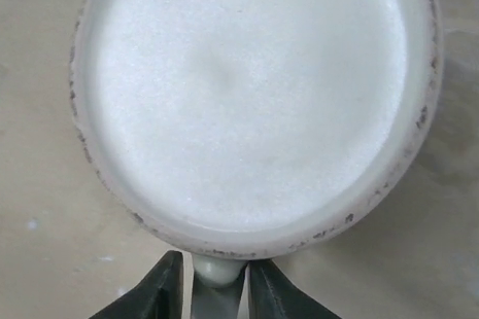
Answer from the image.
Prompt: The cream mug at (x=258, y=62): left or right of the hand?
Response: Right

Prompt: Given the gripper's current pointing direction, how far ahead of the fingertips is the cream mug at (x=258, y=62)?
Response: Approx. 17 millimeters

